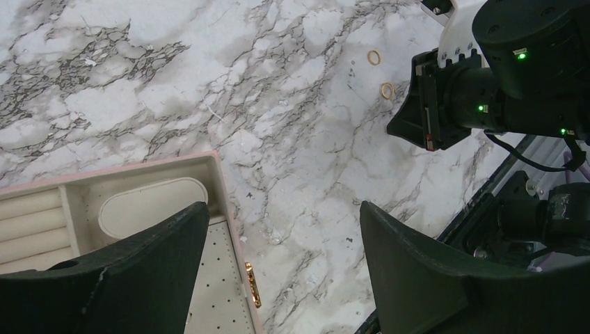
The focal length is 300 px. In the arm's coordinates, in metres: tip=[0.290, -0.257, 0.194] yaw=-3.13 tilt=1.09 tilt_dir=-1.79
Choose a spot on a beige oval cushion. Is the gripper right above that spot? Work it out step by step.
Beige oval cushion: at (138, 208)
Spot straight below the gripper: (218, 215)
Offset right in the image ≈ -0.070 m
Offset up in the image ≈ 0.003 m
Image right, in the arm's axes = (cos(yaw), sin(yaw)) = (cos(-3.13), sin(-3.13)) = (-1.000, -0.012)
Image up, in the arm's axes = (-sin(yaw), cos(yaw)) = (0.012, -1.000)
Move = offset right × image right + offset up × image up = -0.070 × (-1.000, -0.012) + 0.003 × (0.012, -1.000) = (0.070, -0.002) m
Target = tip + move = (0.290, -0.257) + (0.070, -0.002) = (0.360, -0.259) m
Distance to move = √(0.070² + (-0.002)²) = 0.070 m
Lined up (within 0.02 m)? 0.070 ≥ 0.02, so no
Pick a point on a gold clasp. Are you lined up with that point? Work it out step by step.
Gold clasp: at (248, 266)
Spot straight below the gripper: (218, 215)
Offset right in the image ≈ 0.014 m
Offset up in the image ≈ -0.042 m
Image right, in the arm's axes = (cos(yaw), sin(yaw)) = (cos(-3.13), sin(-3.13)) = (-1.000, -0.012)
Image up, in the arm's axes = (-sin(yaw), cos(yaw)) = (0.012, -1.000)
Move = offset right × image right + offset up × image up = 0.014 × (-1.000, -0.012) + (-0.042) × (0.012, -1.000) = (-0.015, 0.042) m
Target = tip + move = (0.290, -0.257) + (-0.015, 0.042) = (0.275, -0.215) m
Distance to move = √((-0.015)² + 0.042²) = 0.045 m
Lined up (within 0.02 m)? 0.045 ≥ 0.02, so no
